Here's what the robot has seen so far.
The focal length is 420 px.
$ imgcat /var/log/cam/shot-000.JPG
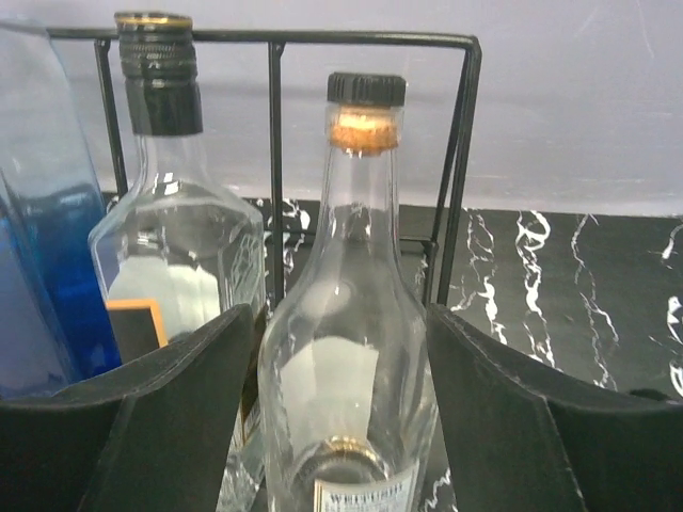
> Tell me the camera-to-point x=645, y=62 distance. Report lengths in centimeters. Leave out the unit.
23.0
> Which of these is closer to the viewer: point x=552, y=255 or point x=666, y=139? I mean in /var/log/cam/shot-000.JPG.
point x=666, y=139
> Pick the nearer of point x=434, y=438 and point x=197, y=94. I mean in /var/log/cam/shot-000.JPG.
point x=197, y=94
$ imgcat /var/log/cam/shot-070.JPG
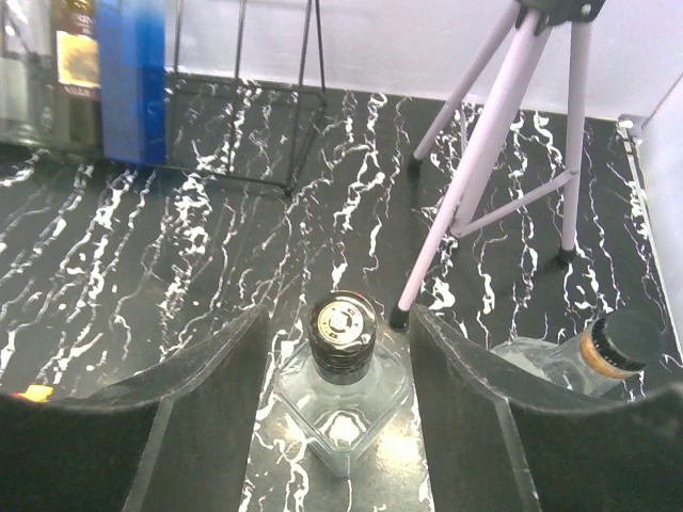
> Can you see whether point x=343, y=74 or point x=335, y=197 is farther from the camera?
point x=343, y=74
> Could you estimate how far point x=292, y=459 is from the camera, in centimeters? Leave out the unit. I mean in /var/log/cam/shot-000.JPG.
19.0
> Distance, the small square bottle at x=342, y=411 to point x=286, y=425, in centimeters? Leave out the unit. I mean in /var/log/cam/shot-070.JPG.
21.3
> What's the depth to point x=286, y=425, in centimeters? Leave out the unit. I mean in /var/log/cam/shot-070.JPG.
41.2
